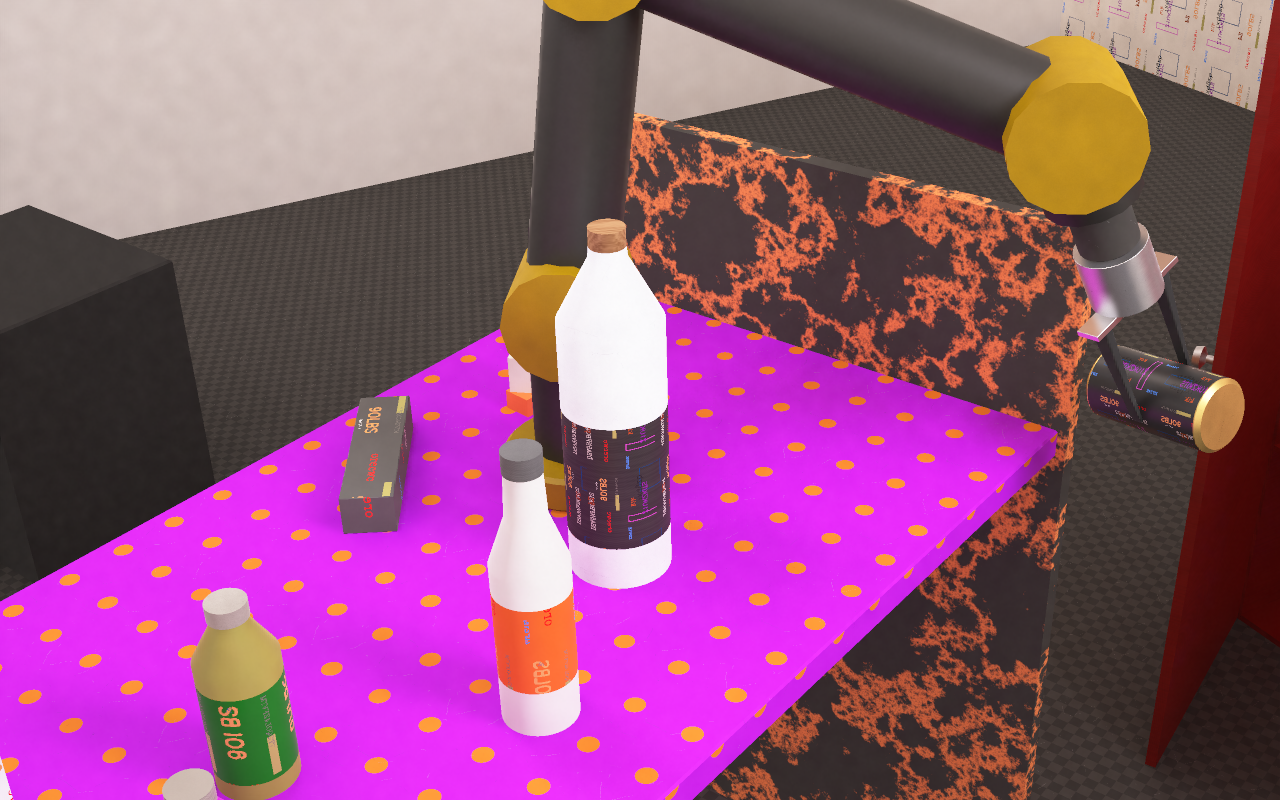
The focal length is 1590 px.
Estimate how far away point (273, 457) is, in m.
1.536
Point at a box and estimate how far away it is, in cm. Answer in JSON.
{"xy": [376, 465], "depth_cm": 144.6}
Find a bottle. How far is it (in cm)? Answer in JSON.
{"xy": [614, 417], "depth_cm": 125.3}
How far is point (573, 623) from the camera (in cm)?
115.6
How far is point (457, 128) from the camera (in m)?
4.069
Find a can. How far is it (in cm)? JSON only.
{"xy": [1170, 400], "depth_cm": 134.5}
